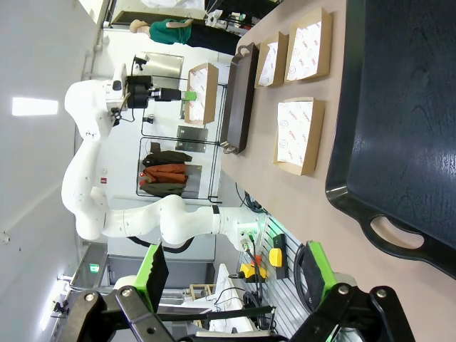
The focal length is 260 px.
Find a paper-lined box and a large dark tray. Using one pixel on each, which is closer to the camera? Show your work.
Paper-lined box: pixel (300, 114), depth ≈ 48.7 cm
Large dark tray: pixel (392, 170), depth ≈ 28.1 cm
Compare the depths: 28.1 < 48.7
Closer to the camera: large dark tray
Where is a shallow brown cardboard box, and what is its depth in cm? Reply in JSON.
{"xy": [212, 71], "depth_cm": 56.8}
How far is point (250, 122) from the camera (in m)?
0.82
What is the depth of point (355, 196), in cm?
34.4
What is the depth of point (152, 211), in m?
0.92
